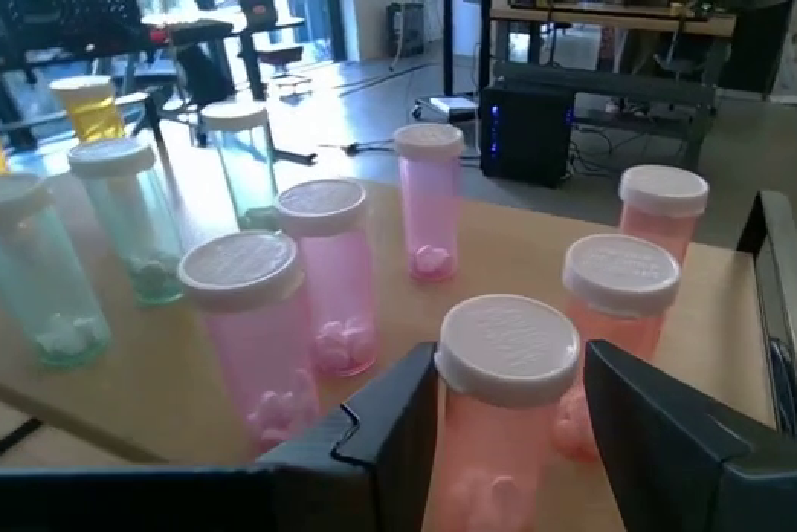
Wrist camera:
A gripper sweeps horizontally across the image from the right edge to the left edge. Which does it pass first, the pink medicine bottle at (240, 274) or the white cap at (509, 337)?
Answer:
the white cap
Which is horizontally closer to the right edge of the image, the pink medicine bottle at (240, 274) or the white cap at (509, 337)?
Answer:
the white cap
